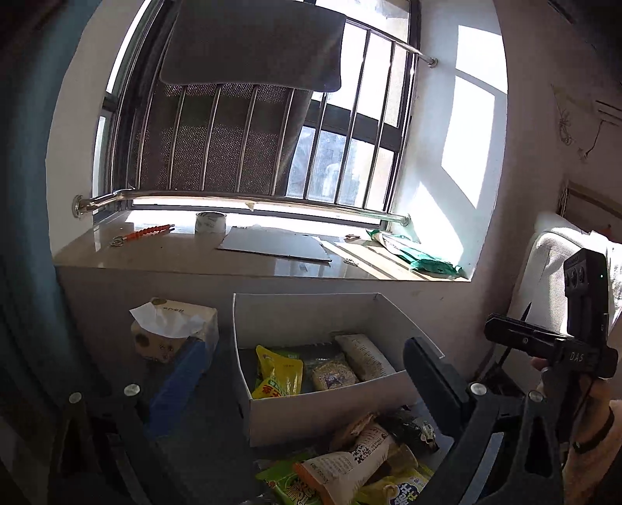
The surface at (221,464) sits 0.208 meters from the camera.
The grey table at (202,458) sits 0.207 meters from the camera.
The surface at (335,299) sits 0.441 meters from the camera.
